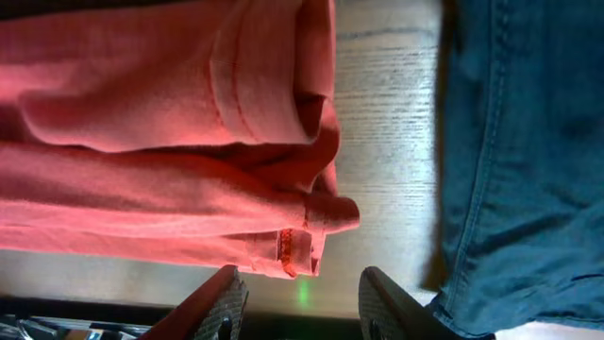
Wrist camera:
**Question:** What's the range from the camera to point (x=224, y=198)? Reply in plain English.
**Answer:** 106 mm or so.

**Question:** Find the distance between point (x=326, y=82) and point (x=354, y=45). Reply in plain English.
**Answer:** About 18 mm apart.

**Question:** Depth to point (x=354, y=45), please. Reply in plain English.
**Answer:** The depth is 90 mm.

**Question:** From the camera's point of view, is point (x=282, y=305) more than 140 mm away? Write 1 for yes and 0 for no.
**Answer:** 1

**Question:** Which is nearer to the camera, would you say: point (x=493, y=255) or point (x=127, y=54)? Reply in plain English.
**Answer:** Point (x=127, y=54), I think.

